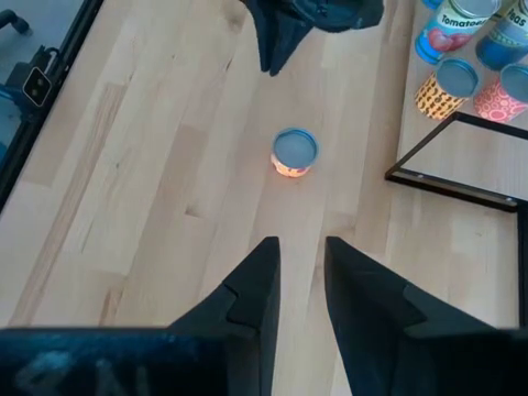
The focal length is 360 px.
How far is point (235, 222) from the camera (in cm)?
49.2
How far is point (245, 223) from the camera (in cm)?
49.4
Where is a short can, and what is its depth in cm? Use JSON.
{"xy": [295, 147], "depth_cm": 50.3}
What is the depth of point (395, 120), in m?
0.566
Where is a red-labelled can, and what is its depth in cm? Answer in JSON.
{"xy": [505, 99], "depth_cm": 48.0}
